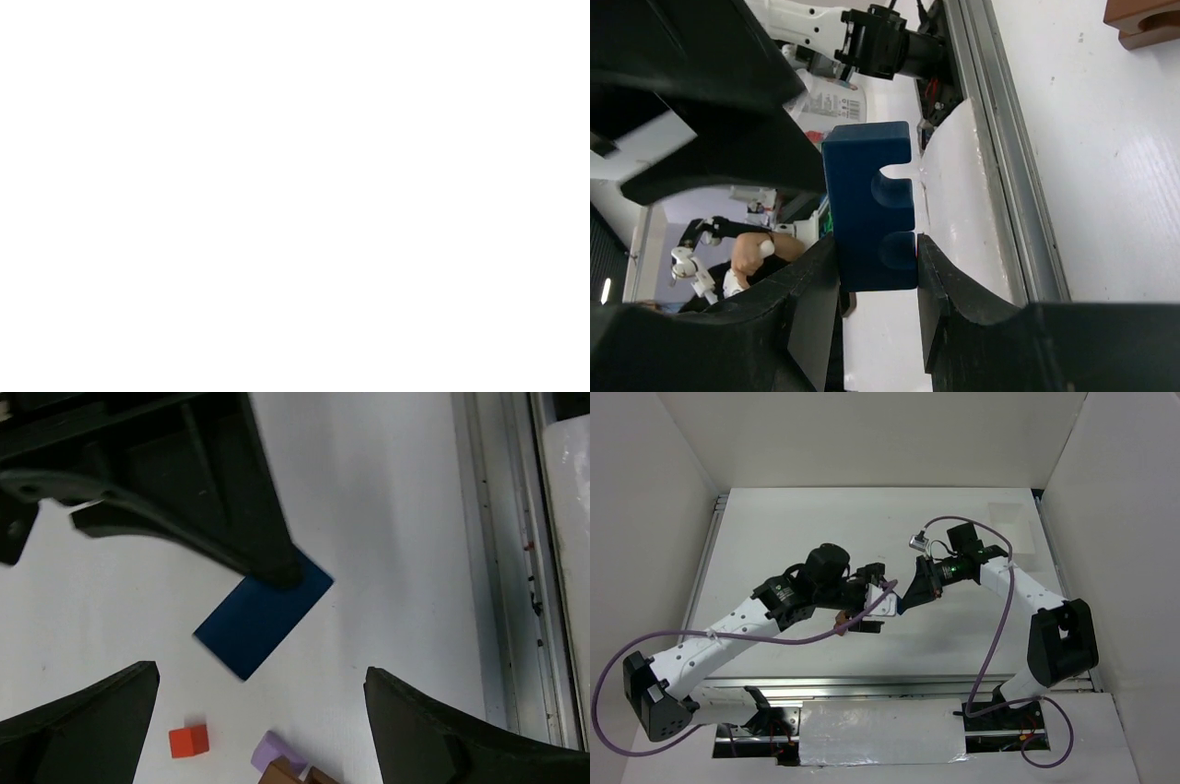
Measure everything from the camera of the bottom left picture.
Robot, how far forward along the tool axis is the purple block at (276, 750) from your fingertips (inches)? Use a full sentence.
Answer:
Measured along the approach axis, the fingertips are short of the purple block at (276, 750) by 2.6in.
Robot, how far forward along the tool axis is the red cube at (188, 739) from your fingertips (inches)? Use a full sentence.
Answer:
Measured along the approach axis, the fingertips are short of the red cube at (188, 739) by 3.4in.
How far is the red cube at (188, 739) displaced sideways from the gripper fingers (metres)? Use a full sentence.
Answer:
The horizontal offset in the image from the tool tip to the red cube at (188, 739) is 0.083m left.
